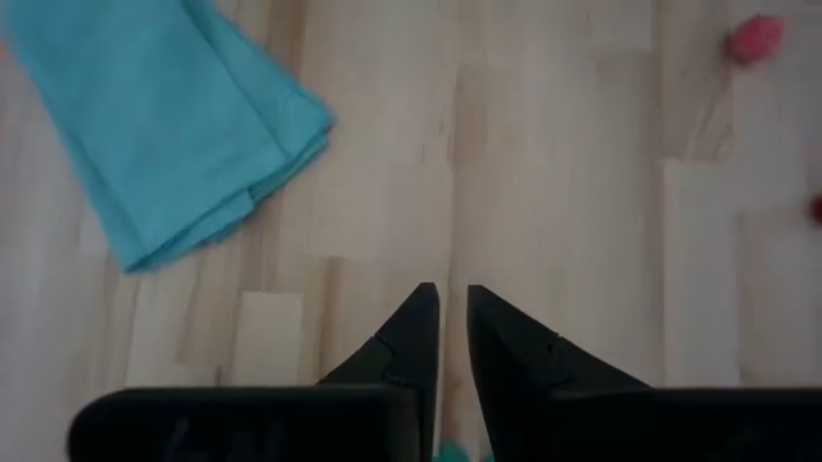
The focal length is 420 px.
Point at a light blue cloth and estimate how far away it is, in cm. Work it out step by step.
Pixel: (193, 127)
Opposite edges: (64, 143), (256, 47)
Size in the image = sqrt((256 - 64)^2 + (143 - 47)^2) = 215 px
True size: about 14.6 cm
Depth = focal length * true size / size in the image = 420 * 14.6 / 215 = 28.5 cm
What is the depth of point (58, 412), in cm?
26.8
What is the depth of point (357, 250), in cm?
27.6
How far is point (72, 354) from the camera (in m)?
0.272
